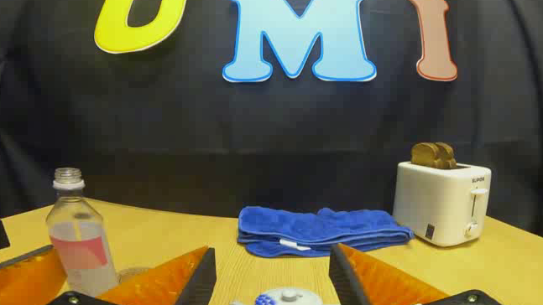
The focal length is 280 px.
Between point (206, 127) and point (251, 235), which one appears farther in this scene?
point (206, 127)

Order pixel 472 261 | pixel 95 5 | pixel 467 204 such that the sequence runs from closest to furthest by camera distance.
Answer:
pixel 472 261, pixel 467 204, pixel 95 5

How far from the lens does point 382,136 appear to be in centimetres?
64.3

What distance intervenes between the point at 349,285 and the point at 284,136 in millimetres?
556

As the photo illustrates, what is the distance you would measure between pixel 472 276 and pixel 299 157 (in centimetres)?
48.4

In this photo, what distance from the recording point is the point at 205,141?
652 mm

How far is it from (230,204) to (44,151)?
0.623 meters

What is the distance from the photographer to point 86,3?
58.8cm

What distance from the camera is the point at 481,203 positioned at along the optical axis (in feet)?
1.228

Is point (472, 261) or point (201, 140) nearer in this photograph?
point (472, 261)

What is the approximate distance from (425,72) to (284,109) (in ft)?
1.383

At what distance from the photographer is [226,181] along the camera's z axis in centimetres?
65.8

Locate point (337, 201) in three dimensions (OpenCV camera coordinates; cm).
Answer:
(16.7, 14.2, 65.5)

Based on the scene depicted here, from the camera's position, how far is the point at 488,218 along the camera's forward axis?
1.658 ft

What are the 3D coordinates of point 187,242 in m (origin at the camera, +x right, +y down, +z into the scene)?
(-0.162, 0.201, 0.479)

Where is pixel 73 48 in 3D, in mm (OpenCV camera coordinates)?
(-618, -355, 604)

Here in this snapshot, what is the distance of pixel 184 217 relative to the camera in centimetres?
63.5

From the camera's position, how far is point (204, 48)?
639 mm

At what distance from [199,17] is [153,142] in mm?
411

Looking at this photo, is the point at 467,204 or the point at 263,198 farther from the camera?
the point at 263,198

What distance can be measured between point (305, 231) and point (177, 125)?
0.423 metres

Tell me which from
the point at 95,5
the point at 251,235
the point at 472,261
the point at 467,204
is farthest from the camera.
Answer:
the point at 95,5

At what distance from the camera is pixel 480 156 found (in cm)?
63.3
